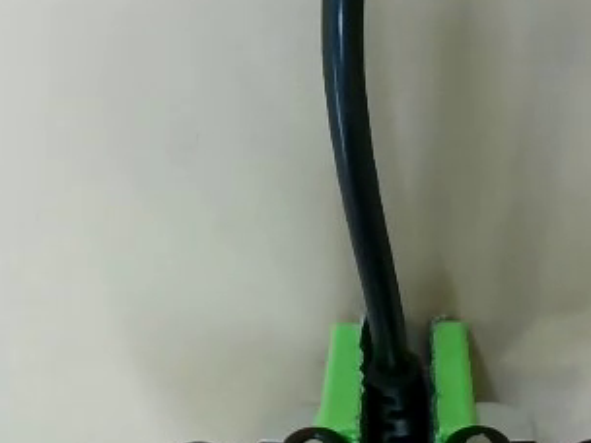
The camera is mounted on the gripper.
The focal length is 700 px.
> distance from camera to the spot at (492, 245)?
14.9 centimetres
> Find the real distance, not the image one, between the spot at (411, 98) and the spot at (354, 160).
2.8 centimetres
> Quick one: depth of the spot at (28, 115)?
16.1 centimetres
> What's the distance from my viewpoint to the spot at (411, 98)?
14.3 centimetres
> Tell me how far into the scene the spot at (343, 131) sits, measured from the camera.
12.2 centimetres
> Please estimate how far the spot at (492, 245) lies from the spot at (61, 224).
10.2 centimetres
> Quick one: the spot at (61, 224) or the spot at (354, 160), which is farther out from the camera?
the spot at (61, 224)
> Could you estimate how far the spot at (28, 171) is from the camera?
16.6 centimetres
